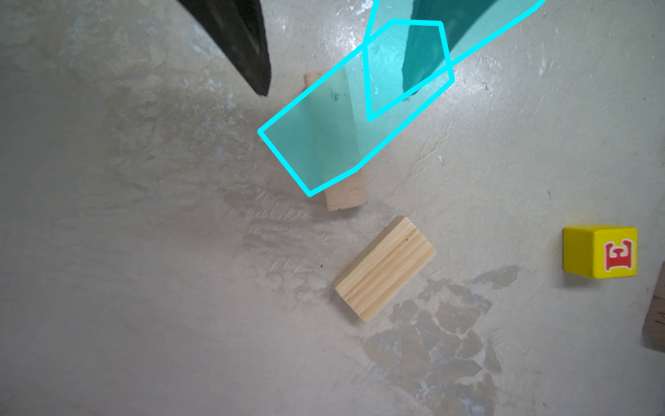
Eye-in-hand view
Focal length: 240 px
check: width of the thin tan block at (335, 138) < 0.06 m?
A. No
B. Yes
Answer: B.
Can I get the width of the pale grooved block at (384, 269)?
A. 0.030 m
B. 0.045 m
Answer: A.
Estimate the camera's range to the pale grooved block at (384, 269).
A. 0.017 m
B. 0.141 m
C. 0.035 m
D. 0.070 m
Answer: B.
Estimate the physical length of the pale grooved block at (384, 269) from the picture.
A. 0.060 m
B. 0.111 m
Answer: A.
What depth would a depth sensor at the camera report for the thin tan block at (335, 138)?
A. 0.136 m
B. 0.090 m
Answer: A.
